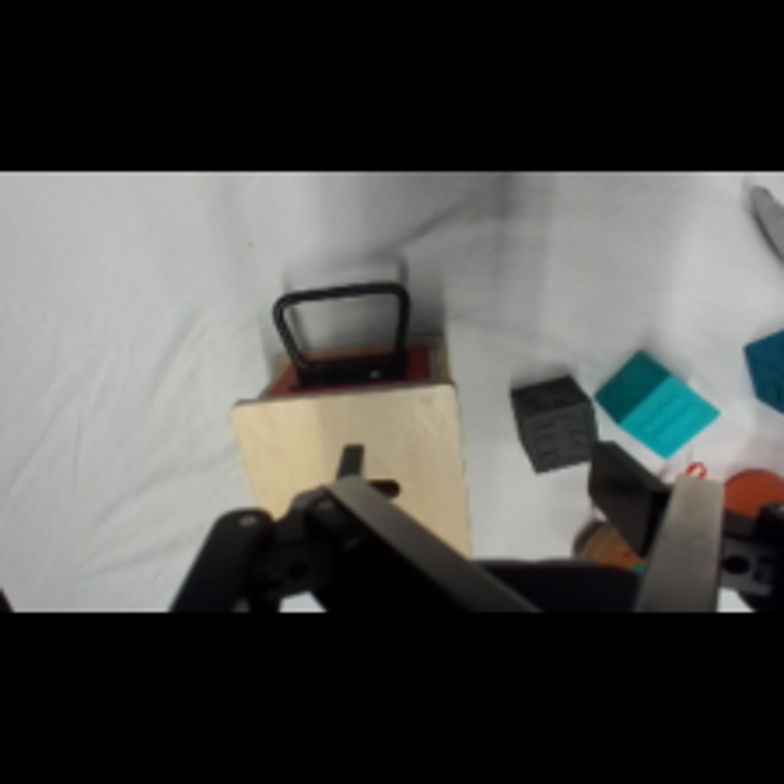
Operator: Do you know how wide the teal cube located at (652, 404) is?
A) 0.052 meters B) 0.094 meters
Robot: A
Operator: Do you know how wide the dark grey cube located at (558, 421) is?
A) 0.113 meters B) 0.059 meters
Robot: B
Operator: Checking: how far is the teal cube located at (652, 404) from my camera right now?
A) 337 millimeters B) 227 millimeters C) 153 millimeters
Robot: A
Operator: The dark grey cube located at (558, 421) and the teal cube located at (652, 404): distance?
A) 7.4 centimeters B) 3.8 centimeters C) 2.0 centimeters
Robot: A
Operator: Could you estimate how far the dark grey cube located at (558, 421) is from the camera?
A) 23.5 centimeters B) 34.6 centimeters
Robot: B
